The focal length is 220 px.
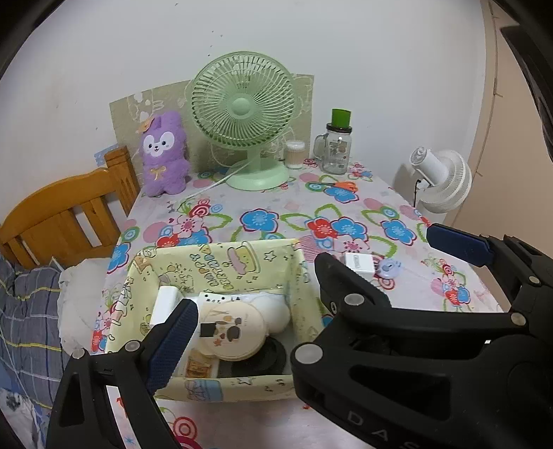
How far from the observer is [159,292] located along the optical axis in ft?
0.753

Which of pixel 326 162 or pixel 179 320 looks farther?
pixel 326 162

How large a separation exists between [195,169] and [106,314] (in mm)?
483

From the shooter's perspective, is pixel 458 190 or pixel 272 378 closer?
pixel 272 378

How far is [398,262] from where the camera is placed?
328 millimetres

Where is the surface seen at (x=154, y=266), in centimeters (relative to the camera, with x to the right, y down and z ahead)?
(-15.0, 5.0, 23.2)

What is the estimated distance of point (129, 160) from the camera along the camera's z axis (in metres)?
0.500

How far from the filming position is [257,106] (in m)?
0.363

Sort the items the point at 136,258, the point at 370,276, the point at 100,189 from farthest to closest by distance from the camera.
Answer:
the point at 100,189 → the point at 370,276 → the point at 136,258

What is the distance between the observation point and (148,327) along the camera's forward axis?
0.194 meters

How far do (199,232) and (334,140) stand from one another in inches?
16.29

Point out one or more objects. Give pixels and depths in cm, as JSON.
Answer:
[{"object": "round tin", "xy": [231, 327], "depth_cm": 21.2}]

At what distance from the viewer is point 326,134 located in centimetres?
55.0

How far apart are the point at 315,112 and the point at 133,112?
1.777ft

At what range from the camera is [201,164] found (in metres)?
0.612

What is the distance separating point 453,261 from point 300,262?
35.8 centimetres

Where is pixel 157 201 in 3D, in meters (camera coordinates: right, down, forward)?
(-0.309, -0.066, 0.500)

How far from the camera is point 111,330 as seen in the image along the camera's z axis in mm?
139
